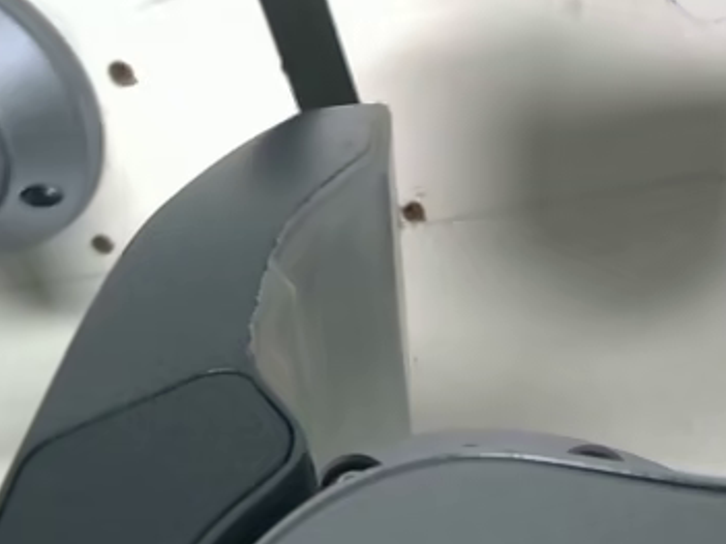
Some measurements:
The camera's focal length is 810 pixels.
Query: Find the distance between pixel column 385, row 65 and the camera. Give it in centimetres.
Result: 23.7cm
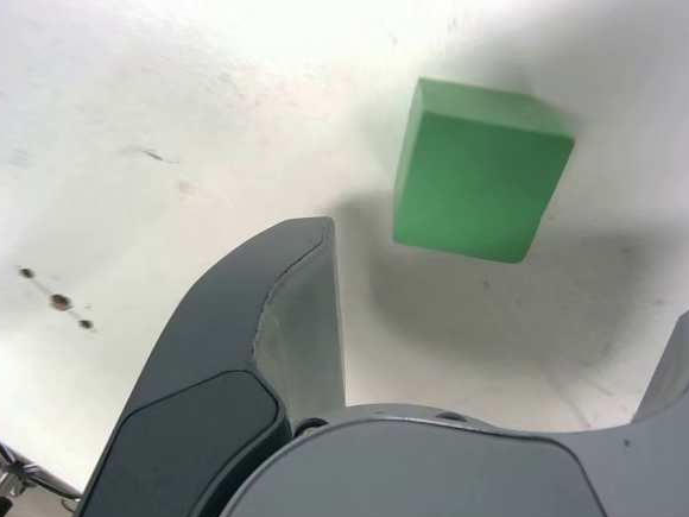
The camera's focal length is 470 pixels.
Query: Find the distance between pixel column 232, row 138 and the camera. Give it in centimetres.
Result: 16.9cm
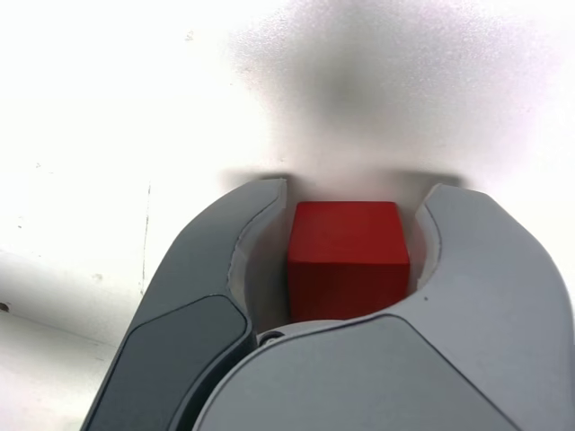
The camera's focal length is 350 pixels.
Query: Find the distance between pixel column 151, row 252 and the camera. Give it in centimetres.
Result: 17.6cm
